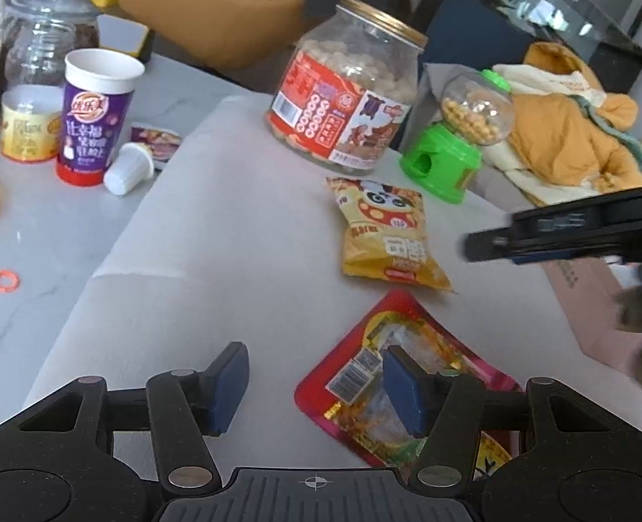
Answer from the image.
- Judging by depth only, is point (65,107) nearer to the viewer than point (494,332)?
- No.
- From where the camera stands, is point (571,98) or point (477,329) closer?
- Point (477,329).
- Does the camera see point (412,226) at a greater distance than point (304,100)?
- No.
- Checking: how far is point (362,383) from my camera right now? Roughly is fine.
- About 0.18 m.
